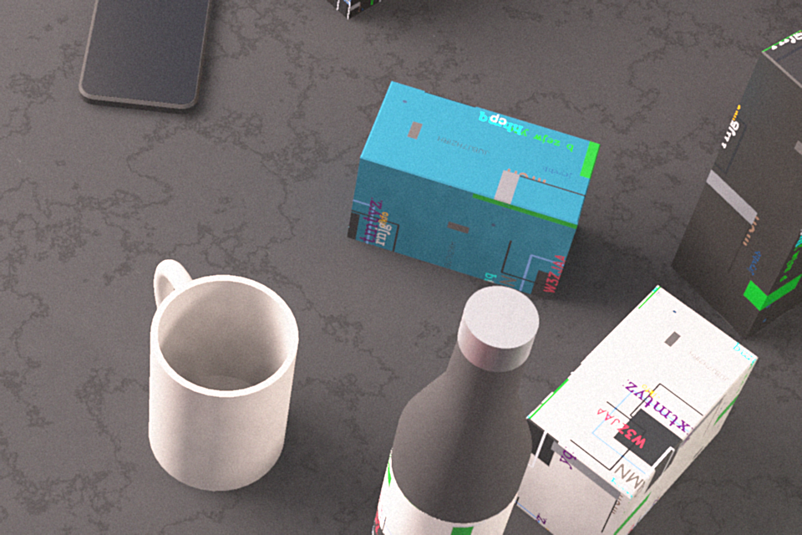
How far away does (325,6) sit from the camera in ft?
3.579

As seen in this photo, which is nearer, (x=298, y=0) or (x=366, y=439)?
(x=366, y=439)

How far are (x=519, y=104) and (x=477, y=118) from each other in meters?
0.116

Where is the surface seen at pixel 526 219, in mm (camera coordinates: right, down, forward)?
(68, -26, 924)

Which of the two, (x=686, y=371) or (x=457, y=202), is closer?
(x=686, y=371)

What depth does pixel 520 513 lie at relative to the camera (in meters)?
0.886

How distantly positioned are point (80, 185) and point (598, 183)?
0.309 m

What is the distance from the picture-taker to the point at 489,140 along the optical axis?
37.10 inches

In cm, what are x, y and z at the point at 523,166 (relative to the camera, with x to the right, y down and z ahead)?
(6.7, -5.5, 93.4)

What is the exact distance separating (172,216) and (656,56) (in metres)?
0.341

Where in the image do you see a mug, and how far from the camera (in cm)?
(220,356), 89.4 cm

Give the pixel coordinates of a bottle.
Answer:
(465, 429)

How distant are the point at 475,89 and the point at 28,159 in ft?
0.914

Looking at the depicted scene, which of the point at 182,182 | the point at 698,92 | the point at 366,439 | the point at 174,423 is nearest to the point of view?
the point at 174,423

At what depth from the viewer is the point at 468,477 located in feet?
2.371

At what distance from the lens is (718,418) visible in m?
0.894

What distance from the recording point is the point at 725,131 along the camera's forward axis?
3.510ft

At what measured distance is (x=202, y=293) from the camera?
84.5 centimetres

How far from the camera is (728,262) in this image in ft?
3.124
